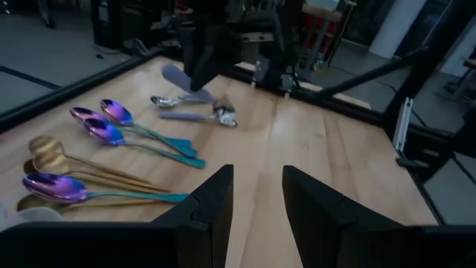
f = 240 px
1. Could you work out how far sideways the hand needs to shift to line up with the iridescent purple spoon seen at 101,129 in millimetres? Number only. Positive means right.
-231
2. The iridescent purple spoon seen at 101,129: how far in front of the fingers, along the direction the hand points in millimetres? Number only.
265
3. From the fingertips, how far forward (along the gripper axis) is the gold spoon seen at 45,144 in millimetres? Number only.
217
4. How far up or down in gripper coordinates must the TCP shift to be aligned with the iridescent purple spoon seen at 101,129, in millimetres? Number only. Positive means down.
64
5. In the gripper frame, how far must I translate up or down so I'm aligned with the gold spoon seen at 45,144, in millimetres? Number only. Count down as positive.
70
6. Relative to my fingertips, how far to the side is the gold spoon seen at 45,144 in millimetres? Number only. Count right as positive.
-286
